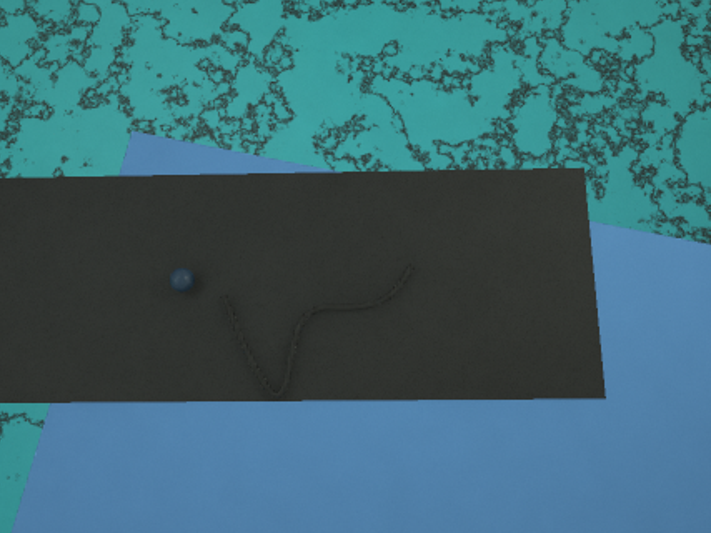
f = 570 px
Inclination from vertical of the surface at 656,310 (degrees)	90
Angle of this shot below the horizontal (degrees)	79
